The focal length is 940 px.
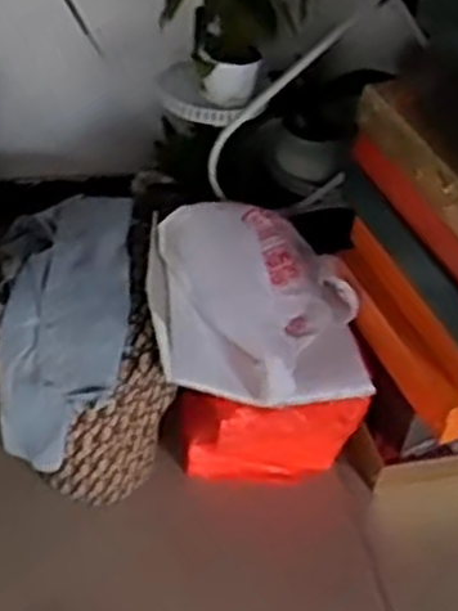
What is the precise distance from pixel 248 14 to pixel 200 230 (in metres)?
0.427

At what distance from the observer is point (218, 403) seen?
161.9 centimetres

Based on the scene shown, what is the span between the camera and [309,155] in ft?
6.091

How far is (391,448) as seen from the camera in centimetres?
179.1

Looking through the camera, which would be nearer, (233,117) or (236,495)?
(233,117)

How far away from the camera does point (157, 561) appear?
199.3 centimetres

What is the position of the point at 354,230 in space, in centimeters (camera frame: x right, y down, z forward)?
(23.6, -14.1, 175.8)

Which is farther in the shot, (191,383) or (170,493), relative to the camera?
(170,493)

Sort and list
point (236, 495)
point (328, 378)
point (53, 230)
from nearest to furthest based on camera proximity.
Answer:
1. point (53, 230)
2. point (328, 378)
3. point (236, 495)

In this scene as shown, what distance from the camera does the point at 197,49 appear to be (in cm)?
167.6

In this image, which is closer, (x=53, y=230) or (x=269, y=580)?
(x=53, y=230)

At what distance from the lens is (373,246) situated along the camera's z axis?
1.724m

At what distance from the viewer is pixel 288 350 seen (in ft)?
5.270

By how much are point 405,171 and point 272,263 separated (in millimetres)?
324

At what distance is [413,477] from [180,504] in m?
0.474

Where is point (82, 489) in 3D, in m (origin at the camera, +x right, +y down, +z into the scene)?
(-0.253, 0.315, 1.662)

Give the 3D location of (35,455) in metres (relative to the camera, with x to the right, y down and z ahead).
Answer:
(-0.326, 0.250, 1.605)

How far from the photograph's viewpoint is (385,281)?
174.3 centimetres

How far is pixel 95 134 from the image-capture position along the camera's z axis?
191.7cm

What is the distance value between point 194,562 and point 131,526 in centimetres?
14.8

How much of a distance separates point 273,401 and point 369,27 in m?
0.692

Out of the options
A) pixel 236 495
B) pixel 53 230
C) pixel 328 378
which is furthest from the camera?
pixel 236 495

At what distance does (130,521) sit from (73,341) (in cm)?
64.9
